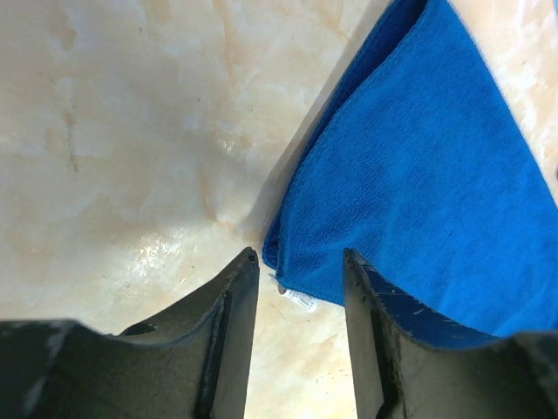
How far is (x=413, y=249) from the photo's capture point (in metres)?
0.234

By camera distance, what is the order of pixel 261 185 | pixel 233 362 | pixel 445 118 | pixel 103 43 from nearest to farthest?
pixel 233 362, pixel 103 43, pixel 261 185, pixel 445 118

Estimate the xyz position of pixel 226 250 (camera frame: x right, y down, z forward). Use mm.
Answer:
(-24, 19, 173)

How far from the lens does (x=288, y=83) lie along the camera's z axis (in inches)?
6.07

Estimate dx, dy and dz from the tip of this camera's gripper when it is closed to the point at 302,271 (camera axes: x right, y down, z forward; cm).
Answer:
(0.4, 1.3, 4.9)

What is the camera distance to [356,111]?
0.174 metres

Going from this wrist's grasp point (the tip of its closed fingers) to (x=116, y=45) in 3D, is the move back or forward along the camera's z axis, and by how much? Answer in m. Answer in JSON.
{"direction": "back", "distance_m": 0.027}

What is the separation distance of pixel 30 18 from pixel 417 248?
21.7 cm

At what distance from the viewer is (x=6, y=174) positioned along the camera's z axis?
4.80 inches

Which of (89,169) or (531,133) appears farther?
(531,133)

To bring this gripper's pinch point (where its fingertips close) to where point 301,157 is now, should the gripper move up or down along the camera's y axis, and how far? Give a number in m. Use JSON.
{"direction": "up", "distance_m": 0.043}

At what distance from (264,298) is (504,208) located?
19.6 cm

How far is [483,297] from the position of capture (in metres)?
0.311

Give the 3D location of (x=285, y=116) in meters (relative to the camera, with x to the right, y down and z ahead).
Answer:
(0.003, -0.039, 0.160)

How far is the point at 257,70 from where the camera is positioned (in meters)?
0.146

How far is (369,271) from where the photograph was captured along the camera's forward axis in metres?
0.115

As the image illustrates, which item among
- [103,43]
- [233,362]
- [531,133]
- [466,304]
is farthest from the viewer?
[466,304]

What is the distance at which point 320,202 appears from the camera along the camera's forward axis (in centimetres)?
18.5

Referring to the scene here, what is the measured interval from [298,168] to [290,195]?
0.043 ft

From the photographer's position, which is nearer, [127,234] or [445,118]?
[127,234]

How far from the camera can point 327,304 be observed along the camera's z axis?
22.3 cm

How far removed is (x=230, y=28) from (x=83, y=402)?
0.423 feet

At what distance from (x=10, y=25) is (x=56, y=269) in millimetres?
80

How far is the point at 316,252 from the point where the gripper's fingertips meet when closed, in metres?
0.047

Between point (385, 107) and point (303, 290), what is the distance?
0.104 meters

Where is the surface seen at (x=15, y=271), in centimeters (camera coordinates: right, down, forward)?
(-9.2, 2.2, 13.5)

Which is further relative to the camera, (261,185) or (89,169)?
(261,185)
